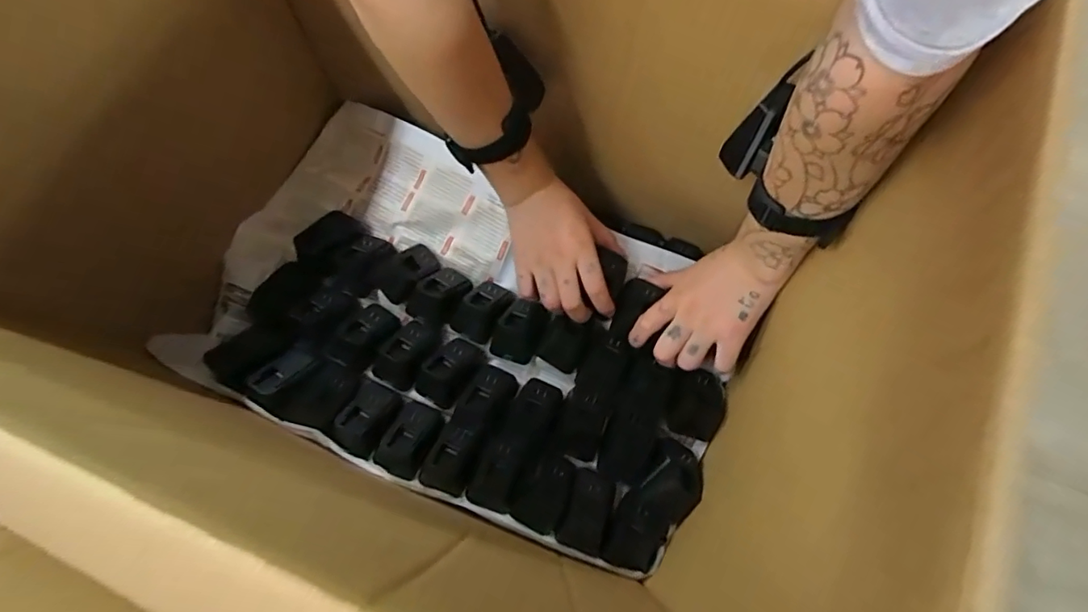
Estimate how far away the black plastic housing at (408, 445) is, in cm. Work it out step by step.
Endpoints: (426, 405), (389, 473)
True size ~ 7.3 cm
Size in the image = sqrt((426 - 389)**2 + (473 - 405)**2) = 77 px
Focal length ~ 510 px
Distance = focal length * true size / size in the image = 510 * 7.3 / 77 = 48.4 cm
